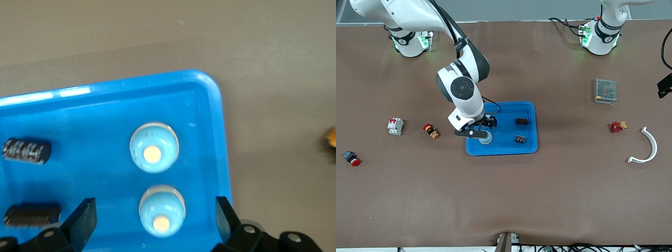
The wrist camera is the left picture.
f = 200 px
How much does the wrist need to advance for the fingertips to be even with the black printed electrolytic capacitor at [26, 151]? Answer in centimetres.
Measured along the approach axis, the fingertips are short of the black printed electrolytic capacitor at [26, 151] by 9.4 cm.
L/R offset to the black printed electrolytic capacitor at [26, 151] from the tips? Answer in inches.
The sideways correction needed to align the end effector with the black printed electrolytic capacitor at [26, 151] is 6.6 in to the left.
